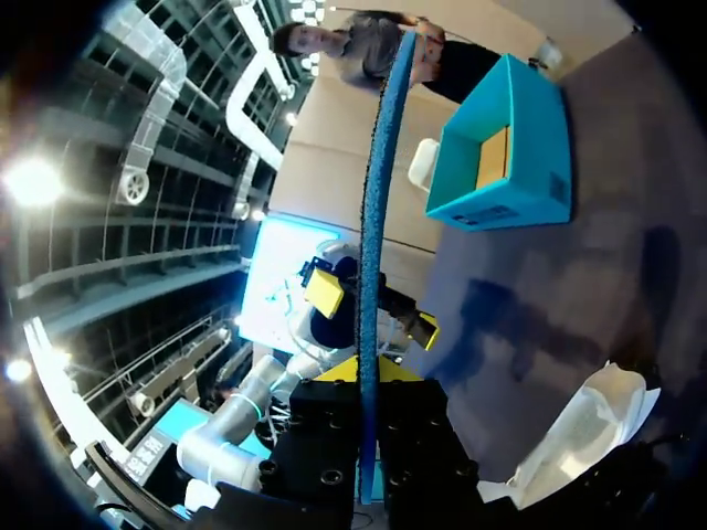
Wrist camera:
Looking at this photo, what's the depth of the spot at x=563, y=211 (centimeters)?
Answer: 25.1cm
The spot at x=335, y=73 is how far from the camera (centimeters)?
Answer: 162.1cm
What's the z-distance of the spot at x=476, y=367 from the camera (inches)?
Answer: 16.6in
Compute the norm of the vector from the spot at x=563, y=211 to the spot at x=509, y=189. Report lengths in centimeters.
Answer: 10.7cm
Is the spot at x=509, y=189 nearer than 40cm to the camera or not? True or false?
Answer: true
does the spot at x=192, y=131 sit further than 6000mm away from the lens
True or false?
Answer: false
